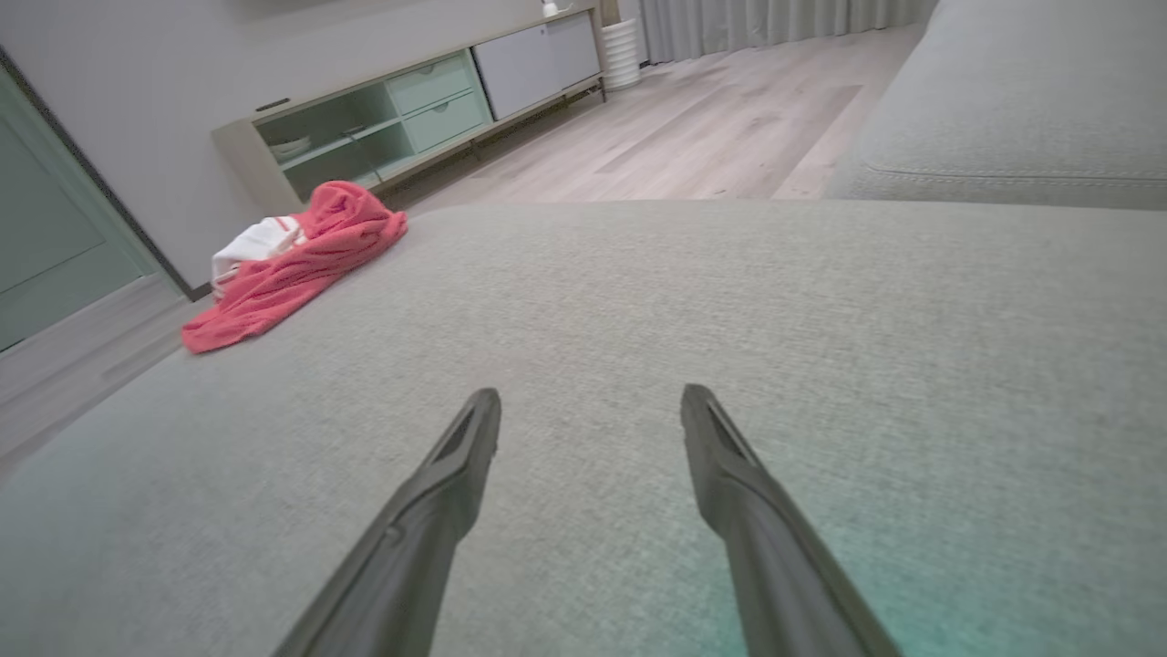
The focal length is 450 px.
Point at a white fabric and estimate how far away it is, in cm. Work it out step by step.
Pixel: (269, 235)
Endpoints: (212, 276), (296, 221)
Size in the image = √((296 - 212)² + (276 - 221)²) = 100 px
True size ≈ 9.5 cm
Depth = focal length · true size / size in the image = 450 · 9.5 / 100 = 42.8 cm
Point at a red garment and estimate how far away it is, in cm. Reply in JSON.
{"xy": [354, 229], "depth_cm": 36.3}
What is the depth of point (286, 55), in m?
1.730
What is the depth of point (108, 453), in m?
0.261
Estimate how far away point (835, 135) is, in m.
1.374
